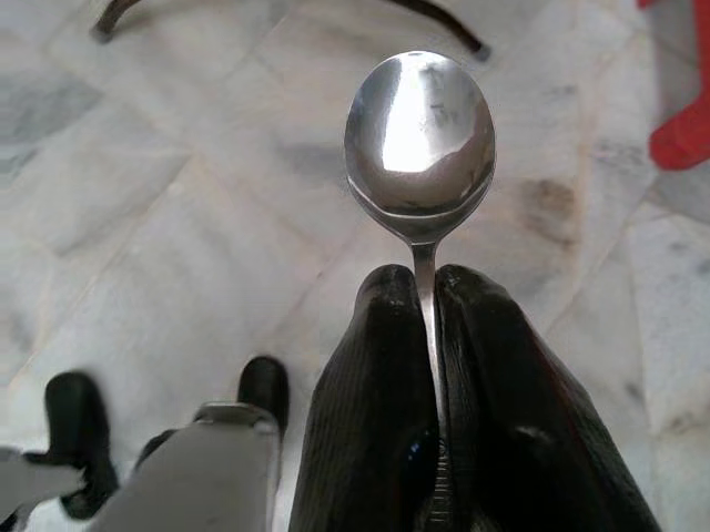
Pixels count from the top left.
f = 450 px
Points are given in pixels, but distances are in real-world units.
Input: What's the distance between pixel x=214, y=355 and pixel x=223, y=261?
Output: 14.0 cm
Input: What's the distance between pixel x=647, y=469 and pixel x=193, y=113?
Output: 88.0 cm
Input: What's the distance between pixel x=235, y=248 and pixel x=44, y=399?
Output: 30.1 cm
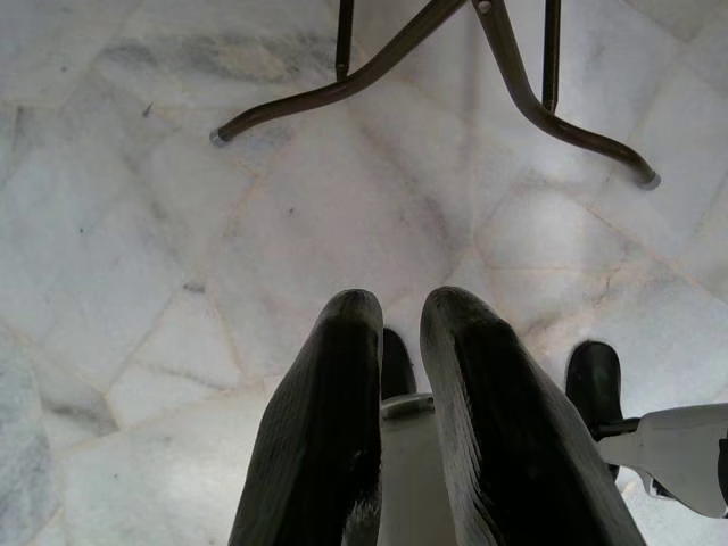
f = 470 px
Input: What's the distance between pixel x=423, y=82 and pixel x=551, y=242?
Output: 31.5 cm
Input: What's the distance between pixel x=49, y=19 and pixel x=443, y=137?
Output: 69.5 cm
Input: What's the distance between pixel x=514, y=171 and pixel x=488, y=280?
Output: 17.2 cm
